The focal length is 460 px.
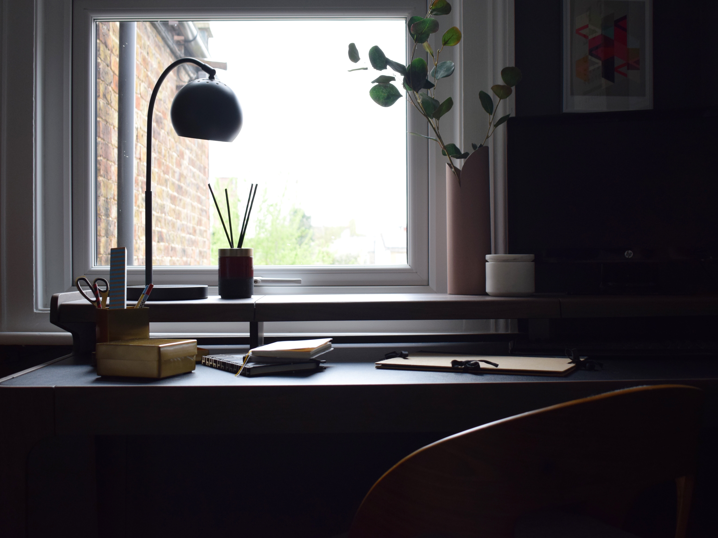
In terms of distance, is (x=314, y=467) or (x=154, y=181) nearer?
(x=314, y=467)

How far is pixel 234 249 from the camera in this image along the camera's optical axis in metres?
1.23

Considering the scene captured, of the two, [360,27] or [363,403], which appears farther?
[360,27]

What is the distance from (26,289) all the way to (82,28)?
35.4 inches

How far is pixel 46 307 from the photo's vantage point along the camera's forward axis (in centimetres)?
150

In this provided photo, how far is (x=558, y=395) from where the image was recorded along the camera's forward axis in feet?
2.67

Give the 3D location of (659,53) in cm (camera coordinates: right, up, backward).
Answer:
(96, 69, -148)

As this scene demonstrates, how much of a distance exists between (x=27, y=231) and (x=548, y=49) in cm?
175

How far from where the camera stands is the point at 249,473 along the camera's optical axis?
1.41 meters

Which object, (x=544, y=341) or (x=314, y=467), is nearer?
(x=544, y=341)

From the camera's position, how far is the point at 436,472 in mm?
542

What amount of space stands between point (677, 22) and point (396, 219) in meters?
1.09

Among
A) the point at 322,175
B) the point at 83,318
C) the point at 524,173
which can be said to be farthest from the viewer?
the point at 322,175

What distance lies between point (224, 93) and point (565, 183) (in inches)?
37.6

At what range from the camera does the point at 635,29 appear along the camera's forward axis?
1.45m

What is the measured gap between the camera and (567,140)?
1.26m

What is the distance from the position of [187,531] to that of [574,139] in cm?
161

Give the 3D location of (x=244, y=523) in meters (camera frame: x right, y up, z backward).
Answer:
(-0.35, -0.78, -1.41)

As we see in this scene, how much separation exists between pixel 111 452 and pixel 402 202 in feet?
3.85

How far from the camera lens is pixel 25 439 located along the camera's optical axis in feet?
2.58

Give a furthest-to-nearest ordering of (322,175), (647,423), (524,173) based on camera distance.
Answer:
(322,175) → (524,173) → (647,423)

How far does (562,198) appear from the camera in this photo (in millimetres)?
1258

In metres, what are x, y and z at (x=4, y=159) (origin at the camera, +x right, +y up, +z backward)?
(-1.11, 0.34, -1.45)
